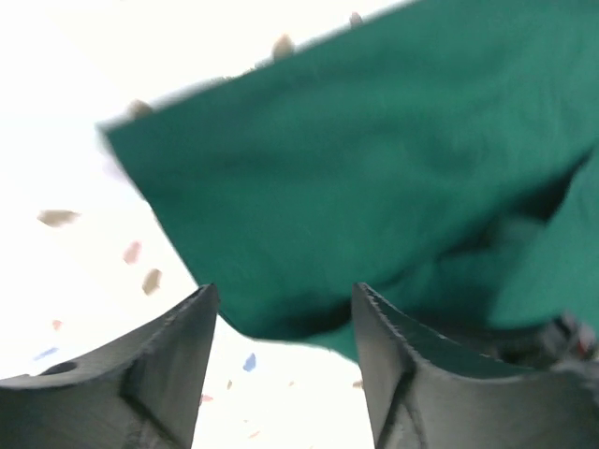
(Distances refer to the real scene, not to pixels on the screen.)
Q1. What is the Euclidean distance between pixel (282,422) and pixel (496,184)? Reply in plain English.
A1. The straight-line distance between pixel (282,422) and pixel (496,184) is 27.4 centimetres.

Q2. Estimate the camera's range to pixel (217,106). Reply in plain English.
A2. Relative to the camera, pixel (217,106) sits at a depth of 18.9 centimetres.

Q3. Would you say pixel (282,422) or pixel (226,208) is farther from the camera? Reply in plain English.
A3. Of pixel (282,422) and pixel (226,208), the one farther from the camera is pixel (282,422).

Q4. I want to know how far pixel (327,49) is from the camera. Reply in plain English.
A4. The camera is separated from pixel (327,49) by 19.9 centimetres.

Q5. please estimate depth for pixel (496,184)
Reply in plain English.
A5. Relative to the camera, pixel (496,184) sits at a depth of 30.4 centimetres.

